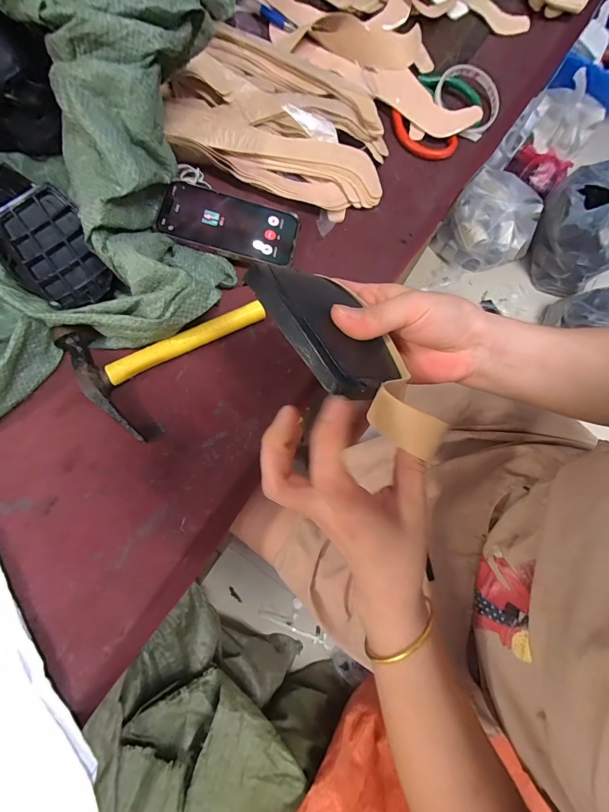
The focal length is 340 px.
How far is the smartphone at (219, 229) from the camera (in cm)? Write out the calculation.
Edges: (160, 206), (295, 246)
Real size across the line of sight ≈ 15.5 cm
Size in the image = sqrt((295 - 160)^2 + (246 - 206)^2) = 141 px
Depth = focal length * real size / size in the image = 340 * 15.5 / 141 = 37.4 cm
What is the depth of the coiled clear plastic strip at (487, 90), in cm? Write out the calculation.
Edges: (446, 70), (488, 128)
Real size across the line of sight ≈ 9.1 cm
Size in the image = sqrt((488 - 446)^2 + (128 - 70)^2) = 72 px
Depth = focal length * real size / size in the image = 340 * 9.1 / 72 = 43.0 cm
